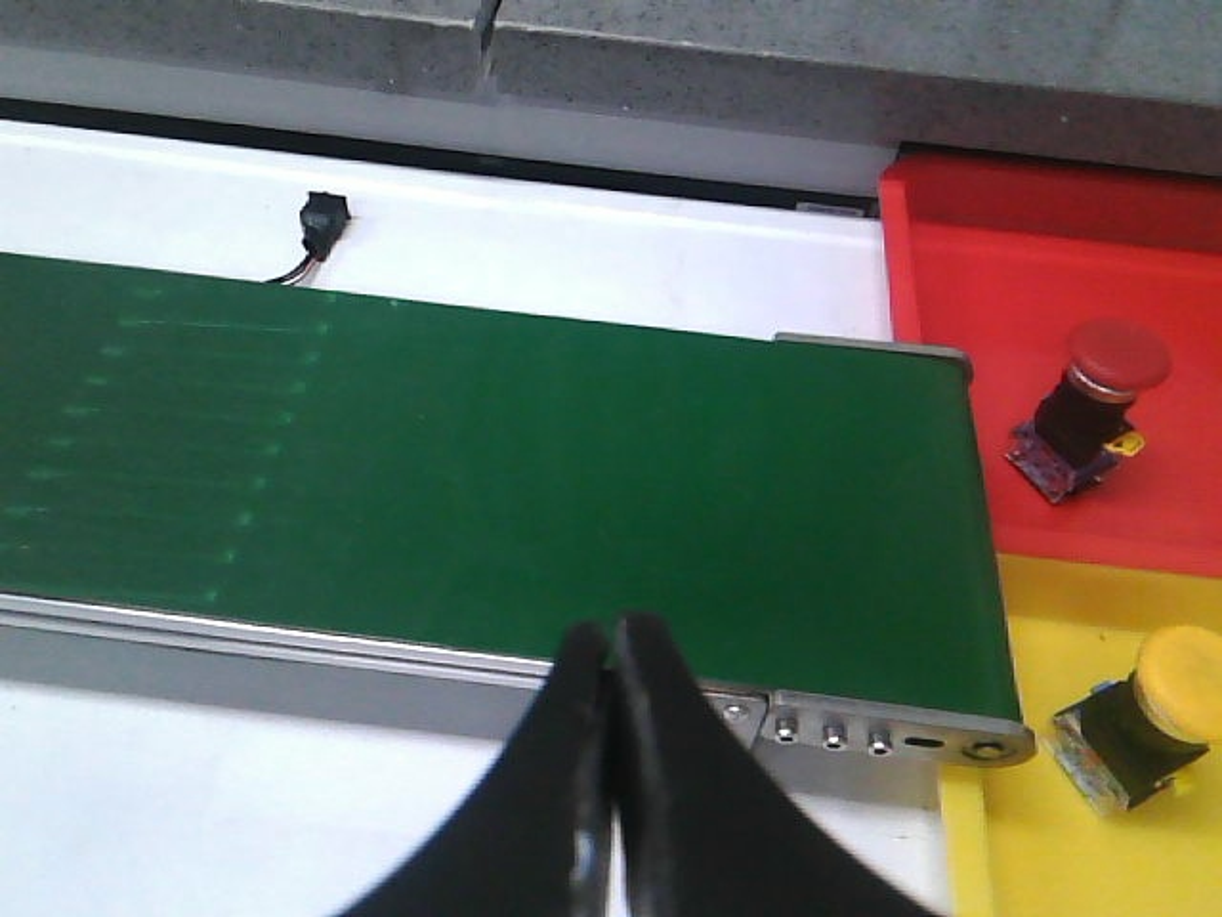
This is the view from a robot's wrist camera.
Operator: How wide is the red button at <1117, 354> from the gripper's point of view? Round it. Tell me briefly.
Robot: Probably around 4 centimetres.
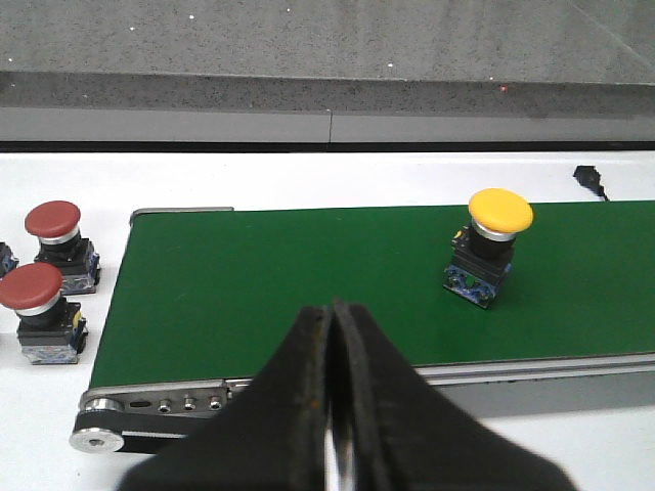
Operator: How wide is the yellow button at <496, 209> from the gripper's point of view? Round it. Tell me briefly.
Robot: Probably around 4 centimetres.
